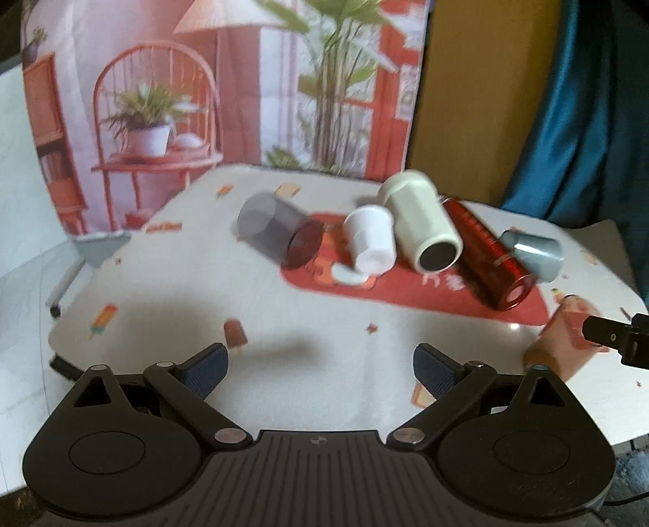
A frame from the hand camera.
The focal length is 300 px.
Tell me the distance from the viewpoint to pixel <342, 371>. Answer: I'd estimate 26.5cm.
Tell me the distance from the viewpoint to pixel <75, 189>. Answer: I'd estimate 74.3cm.
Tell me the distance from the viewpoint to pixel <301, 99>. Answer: I'd estimate 64.0cm.
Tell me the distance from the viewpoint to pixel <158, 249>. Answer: I'd estimate 37.4cm.
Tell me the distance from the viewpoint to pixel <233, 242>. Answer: I'd estimate 39.7cm.
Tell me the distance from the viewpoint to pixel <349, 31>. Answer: I'd estimate 52.0cm.
